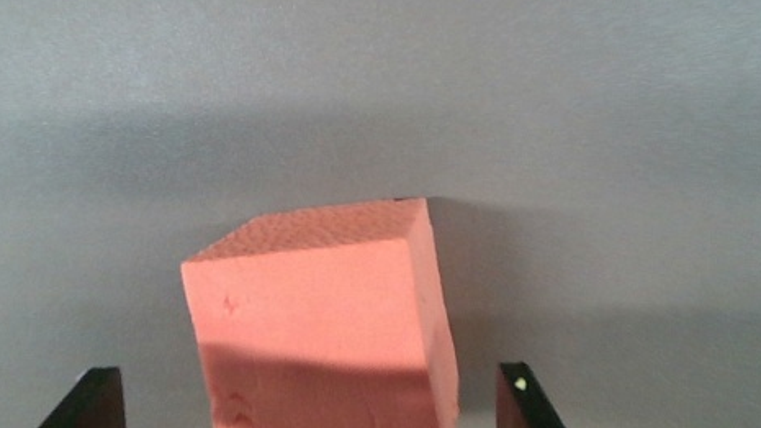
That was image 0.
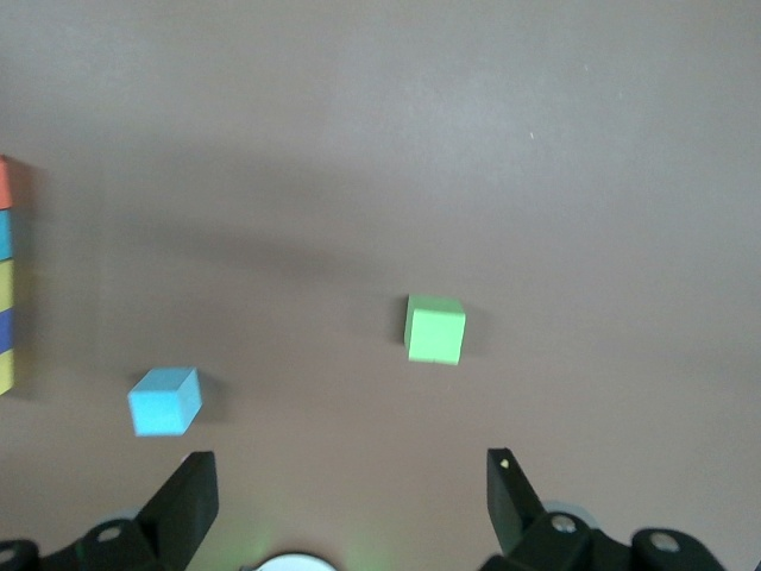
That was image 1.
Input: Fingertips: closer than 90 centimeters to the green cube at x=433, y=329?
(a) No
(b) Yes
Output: b
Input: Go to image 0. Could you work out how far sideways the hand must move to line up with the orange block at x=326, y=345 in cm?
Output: right: 0.4 centimeters
